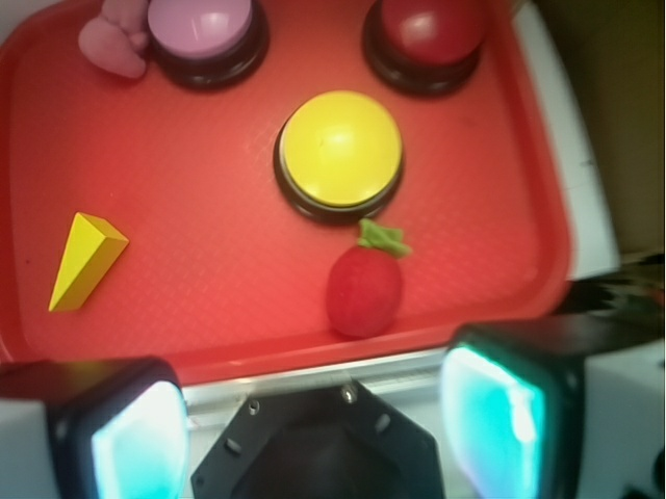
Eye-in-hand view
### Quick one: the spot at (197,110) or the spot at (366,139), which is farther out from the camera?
spot at (197,110)

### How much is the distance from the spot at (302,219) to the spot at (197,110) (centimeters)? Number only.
10.9

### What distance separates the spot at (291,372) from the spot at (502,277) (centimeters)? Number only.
15.6

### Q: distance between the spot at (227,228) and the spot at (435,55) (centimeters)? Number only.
17.8

